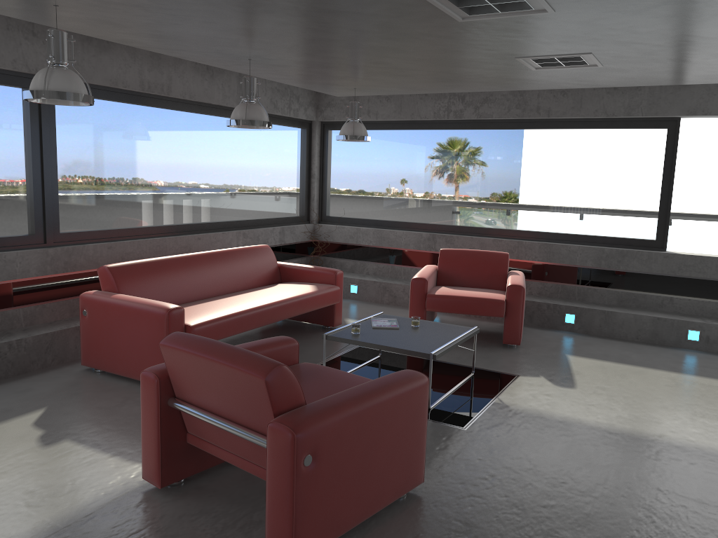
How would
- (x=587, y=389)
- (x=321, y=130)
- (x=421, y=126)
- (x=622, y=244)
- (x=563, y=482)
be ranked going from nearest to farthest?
(x=563, y=482) < (x=587, y=389) < (x=622, y=244) < (x=421, y=126) < (x=321, y=130)

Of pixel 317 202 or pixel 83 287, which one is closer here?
pixel 83 287

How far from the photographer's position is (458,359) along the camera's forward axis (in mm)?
5921

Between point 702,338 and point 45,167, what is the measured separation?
666cm

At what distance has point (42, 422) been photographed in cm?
416

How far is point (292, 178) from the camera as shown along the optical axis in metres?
8.87

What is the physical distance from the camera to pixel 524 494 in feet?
11.2

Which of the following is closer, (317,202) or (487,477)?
(487,477)

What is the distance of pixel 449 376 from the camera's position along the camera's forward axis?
17.8ft

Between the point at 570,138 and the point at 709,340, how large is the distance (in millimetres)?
2770

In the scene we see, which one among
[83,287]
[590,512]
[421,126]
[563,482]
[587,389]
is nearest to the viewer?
[590,512]

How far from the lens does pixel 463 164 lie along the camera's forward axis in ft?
26.9

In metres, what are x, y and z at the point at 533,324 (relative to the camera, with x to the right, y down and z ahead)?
(2.08, 0.66, 7.40)

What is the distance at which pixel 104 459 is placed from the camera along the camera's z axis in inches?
144

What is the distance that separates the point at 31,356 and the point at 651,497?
15.3ft

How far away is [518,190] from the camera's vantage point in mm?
7880

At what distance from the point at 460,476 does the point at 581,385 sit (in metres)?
2.15

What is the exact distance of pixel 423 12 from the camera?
3.57 m

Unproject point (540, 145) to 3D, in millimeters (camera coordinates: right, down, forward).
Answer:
(2240, -1529, 7683)

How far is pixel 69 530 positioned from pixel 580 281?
242 inches

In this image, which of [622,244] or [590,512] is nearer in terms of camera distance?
[590,512]

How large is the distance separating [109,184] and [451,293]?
3632 millimetres

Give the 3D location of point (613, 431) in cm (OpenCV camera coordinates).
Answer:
(178, 113, 434)
